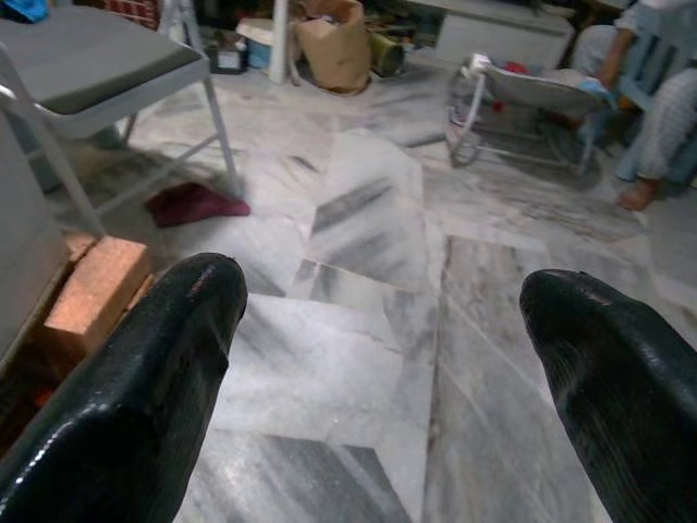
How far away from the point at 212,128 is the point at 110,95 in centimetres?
69.3

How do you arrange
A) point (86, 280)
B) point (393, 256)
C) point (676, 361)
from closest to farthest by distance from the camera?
1. point (676, 361)
2. point (86, 280)
3. point (393, 256)

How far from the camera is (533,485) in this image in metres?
0.80

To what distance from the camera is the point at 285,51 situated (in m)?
1.68

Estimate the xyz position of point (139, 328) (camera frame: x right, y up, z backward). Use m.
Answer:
(-0.031, -0.011, -0.066)

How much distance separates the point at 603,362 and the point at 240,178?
1298 mm

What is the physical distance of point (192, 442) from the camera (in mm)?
73

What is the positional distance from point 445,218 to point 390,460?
28.44 inches

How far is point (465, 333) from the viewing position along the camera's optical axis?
1008mm

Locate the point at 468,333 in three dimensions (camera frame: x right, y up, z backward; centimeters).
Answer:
(27.5, -17.7, -101.0)

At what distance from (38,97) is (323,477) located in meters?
0.80

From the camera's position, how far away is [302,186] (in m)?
1.31

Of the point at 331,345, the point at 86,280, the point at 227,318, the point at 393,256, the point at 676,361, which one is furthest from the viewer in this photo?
the point at 393,256

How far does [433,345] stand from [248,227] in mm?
554

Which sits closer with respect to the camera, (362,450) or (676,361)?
(676,361)

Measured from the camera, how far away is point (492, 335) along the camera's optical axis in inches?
40.05

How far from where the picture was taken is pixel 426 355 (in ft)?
3.12

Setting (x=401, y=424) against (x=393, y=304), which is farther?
(x=393, y=304)

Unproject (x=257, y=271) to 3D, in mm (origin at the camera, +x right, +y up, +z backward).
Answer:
(-214, -37, -1049)

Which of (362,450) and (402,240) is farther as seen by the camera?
(402,240)

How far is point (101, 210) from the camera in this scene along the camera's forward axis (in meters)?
0.85

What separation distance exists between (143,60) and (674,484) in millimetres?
1020

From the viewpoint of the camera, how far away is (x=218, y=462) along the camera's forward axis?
75.2 cm
